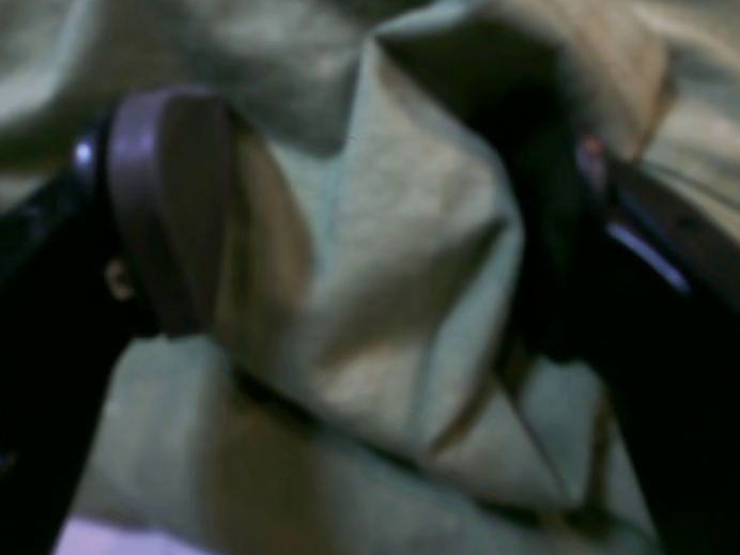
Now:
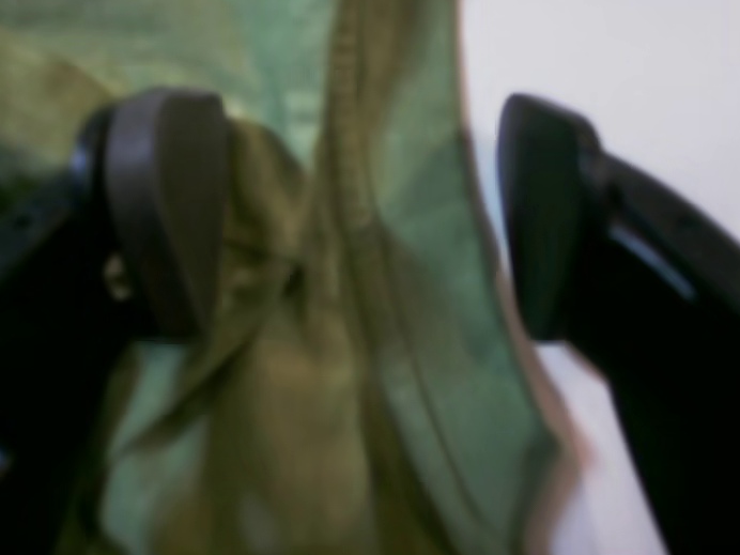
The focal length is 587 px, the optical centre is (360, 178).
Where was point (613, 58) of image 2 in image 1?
out of view
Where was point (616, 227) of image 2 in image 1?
on the gripper
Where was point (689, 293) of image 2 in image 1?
on the gripper
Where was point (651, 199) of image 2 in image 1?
on the gripper
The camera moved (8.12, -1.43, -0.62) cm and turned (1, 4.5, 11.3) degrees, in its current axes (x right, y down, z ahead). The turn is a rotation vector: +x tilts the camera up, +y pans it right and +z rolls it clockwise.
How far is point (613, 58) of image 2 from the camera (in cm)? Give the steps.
In image 1: out of view, so can't triangulate
Depth by eye ≈ 11.7 cm
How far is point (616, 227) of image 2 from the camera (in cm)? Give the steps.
In image 1: it moves with the camera, so can't triangulate
Depth by eye ≈ 7.6 cm
